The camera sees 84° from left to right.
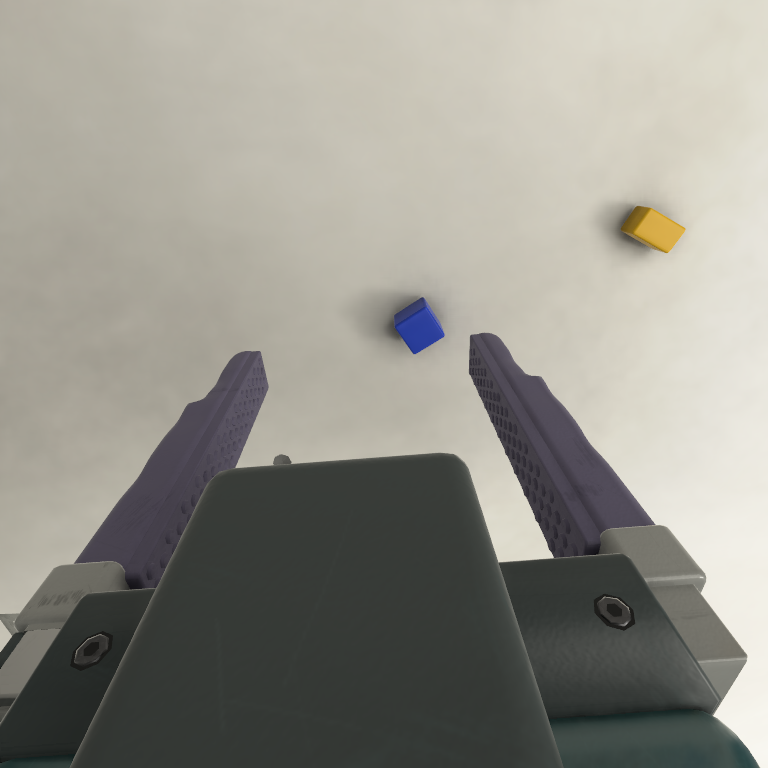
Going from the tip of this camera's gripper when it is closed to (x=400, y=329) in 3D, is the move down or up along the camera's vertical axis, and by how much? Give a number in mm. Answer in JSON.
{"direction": "up", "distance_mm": 34}

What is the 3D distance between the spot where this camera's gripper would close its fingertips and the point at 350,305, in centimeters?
19.6

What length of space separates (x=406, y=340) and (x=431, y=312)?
1.17 inches

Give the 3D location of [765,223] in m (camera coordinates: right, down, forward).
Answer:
(0.294, -0.124, 0.326)

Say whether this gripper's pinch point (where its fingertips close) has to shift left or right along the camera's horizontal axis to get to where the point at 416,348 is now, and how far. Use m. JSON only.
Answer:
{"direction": "right", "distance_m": 0.033}

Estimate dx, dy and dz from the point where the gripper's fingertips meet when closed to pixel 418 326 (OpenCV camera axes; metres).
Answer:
(0.034, -0.036, 0.164)

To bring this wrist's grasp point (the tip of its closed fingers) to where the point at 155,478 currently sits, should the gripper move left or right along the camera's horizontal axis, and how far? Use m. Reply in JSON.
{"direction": "left", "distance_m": 0.047}

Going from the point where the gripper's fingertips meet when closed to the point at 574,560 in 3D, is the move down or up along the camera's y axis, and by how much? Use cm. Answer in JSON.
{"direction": "down", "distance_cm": 3.5}

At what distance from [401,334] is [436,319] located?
32 mm

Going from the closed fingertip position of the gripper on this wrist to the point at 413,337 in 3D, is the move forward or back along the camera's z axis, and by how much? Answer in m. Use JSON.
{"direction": "forward", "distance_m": 0.168}

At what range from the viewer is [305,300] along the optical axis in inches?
13.90

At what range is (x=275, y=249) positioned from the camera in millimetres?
334

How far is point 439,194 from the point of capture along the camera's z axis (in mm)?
316

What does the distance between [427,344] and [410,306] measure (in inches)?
1.41

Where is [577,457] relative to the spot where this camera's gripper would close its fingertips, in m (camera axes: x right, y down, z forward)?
(0.050, 0.026, -0.073)

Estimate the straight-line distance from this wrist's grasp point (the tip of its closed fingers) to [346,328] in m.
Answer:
0.202

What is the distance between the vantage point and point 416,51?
0.277 m

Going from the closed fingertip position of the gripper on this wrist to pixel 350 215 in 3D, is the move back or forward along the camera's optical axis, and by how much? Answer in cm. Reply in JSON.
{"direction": "forward", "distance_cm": 15.5}

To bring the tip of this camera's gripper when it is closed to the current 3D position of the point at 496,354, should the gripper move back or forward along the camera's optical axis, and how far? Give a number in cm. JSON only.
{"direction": "back", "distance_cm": 2.3}

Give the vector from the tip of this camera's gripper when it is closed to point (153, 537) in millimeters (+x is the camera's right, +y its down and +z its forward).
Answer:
(-39, 40, -84)
